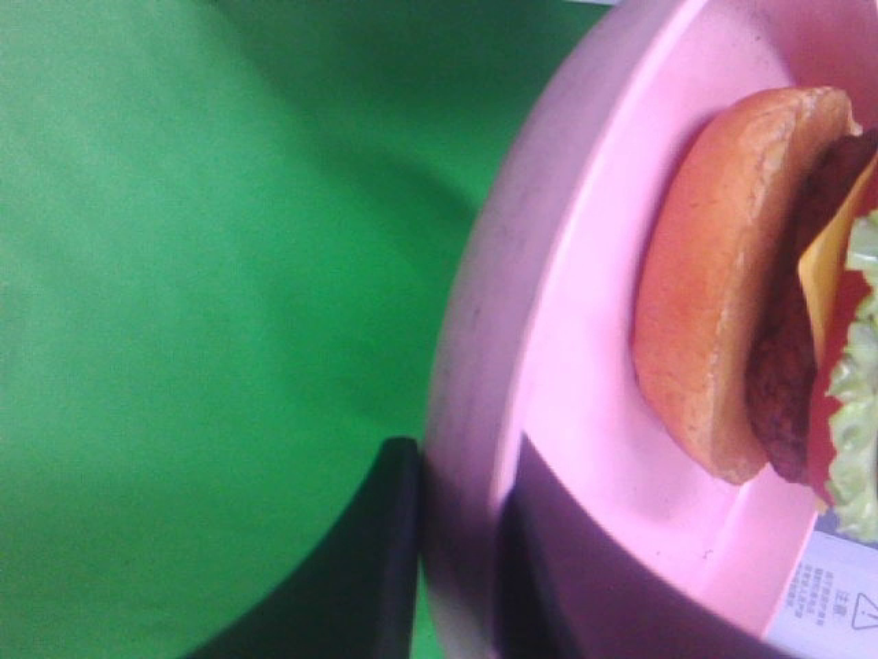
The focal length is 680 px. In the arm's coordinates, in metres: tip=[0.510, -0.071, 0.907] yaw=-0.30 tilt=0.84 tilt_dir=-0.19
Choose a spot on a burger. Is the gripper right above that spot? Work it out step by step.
Burger: pixel (755, 332)
Going straight down, the gripper lands at: (93, 322)
Offset right in the image: about 0.070 m
Offset up in the image: about 0.017 m
Image right, in the arm's axes = (cos(yaw), sin(yaw)) = (cos(-0.30), sin(-0.30)) = (0.955, -0.296)
Image up, in the arm's axes = (-sin(yaw), cos(yaw)) = (0.296, 0.955)
Move = offset right * image right + offset up * image up = 0.070 * (0.955, -0.296) + 0.017 * (0.296, 0.955) = (0.072, -0.004) m
New position = tip + move = (0.510, -0.071) + (0.072, -0.004) = (0.582, -0.075) m
Length of the move = sqrt(0.072^2 + (-0.004)^2) = 0.072 m
Lined up (within 0.02 m)? 0.072 >= 0.02, so no
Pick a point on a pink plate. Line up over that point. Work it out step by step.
Pink plate: pixel (531, 360)
Going straight down, the gripper lands at: (93, 322)
Offset right in the image: about -0.013 m (measured parallel to the ground, though from here the point appears right of the landing spot)
Offset up in the image: about 0.033 m (measured parallel to the ground, though from here the point appears below the landing spot)
Image right, in the arm's axes = (cos(yaw), sin(yaw)) = (cos(-0.30), sin(-0.30)) = (0.955, -0.296)
Image up, in the arm's axes = (-sin(yaw), cos(yaw)) = (0.296, 0.955)
Move = offset right * image right + offset up * image up = -0.013 * (0.955, -0.296) + 0.033 * (0.296, 0.955) = (-0.003, 0.035) m
New position = tip + move = (0.510, -0.071) + (-0.003, 0.035) = (0.507, -0.036) m
Length of the move = sqrt((-0.003)^2 + 0.035^2) = 0.035 m
Lined up before the move (within 0.02 m)? 0.035 >= 0.02, so no
